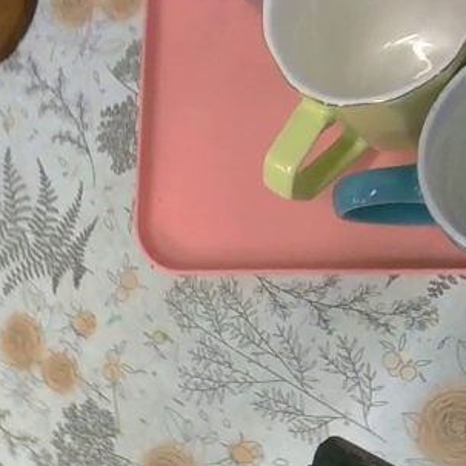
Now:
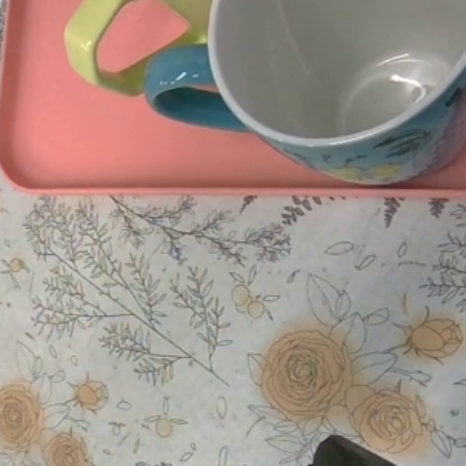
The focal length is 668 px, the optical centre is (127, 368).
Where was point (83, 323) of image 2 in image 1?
[233, 389]
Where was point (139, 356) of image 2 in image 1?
[293, 417]
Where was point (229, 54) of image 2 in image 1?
[432, 175]
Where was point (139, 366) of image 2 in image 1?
[294, 427]
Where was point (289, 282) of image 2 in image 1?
[440, 348]
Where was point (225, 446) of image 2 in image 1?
out of view
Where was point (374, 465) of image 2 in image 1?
on the gripper
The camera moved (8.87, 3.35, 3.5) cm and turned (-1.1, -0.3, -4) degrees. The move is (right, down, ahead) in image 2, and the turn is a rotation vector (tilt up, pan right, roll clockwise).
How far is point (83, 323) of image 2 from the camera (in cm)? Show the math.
In image 1: (233, 389)
Lens distortion: small
With the camera's turn undone = (233, 389) rotated by (1.1, 0.3, 4) degrees = (235, 384)
Parallax in x = 235 - 83 = 152 px
Pixels from centre = 235 - 127 = 108 px
Depth = (focal length * move right - pixels from centre * move ahead) / parallax = (668 * 8.87 - 108 * 3.5) / 152 = (5925.16 - 378) / 152 = 5547.16 / 152 = 36.5 cm
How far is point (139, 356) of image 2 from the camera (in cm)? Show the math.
In image 1: (293, 417)
Lens distortion: small
With the camera's turn undone = (293, 417) rotated by (1.1, 0.3, 4) degrees = (293, 416)
Parallax in x = 293 - 139 = 154 px
Pixels from centre = 293 - 127 = 166 px
Depth = (focal length * move right - pixels from centre * move ahead) / parallax = (668 * 8.87 - 166 * 3.5) / 154 = (5925.16 - 581) / 154 = 5344.16 / 154 = 34.7 cm
